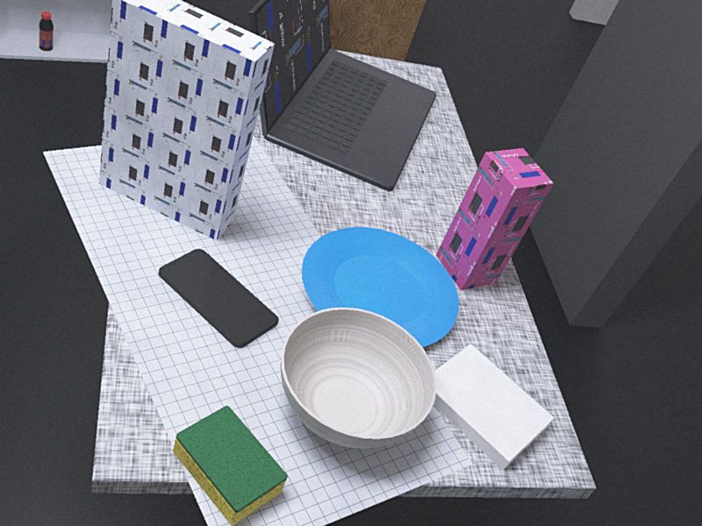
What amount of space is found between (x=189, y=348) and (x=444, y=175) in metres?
0.594

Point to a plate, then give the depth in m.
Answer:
[382, 280], 1.166 m

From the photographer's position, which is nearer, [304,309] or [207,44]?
[207,44]

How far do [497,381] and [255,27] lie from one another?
62.0cm

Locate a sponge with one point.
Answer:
[229, 464]

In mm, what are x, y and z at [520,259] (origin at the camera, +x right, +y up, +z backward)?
(548, 10, -2624)

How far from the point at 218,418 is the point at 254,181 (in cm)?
45.9

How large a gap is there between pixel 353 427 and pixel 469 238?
343 mm

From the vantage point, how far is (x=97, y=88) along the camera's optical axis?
8.698 feet

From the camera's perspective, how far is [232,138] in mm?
1016

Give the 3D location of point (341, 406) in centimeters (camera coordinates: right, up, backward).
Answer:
(-1.1, -17.5, -99.2)

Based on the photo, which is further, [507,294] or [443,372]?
[507,294]

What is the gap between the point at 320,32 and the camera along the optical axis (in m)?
1.493

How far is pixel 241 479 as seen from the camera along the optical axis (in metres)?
0.853

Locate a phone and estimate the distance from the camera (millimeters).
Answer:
[218,297], 1054 millimeters

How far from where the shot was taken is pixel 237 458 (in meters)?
0.869

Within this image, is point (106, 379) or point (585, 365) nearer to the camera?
point (106, 379)

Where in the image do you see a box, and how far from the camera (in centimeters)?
(492, 217), 111.3 centimeters

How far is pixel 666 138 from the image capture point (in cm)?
210.4

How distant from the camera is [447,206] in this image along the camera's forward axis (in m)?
1.336

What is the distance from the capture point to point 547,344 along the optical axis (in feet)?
7.811
